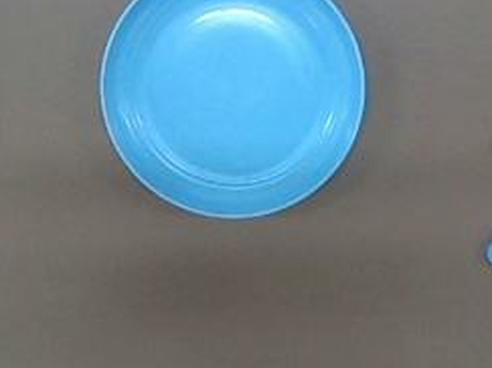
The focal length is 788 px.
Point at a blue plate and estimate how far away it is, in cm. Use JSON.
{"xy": [231, 85], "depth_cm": 60.9}
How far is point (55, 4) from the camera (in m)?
0.603
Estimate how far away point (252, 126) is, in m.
0.613
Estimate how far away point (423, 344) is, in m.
0.650
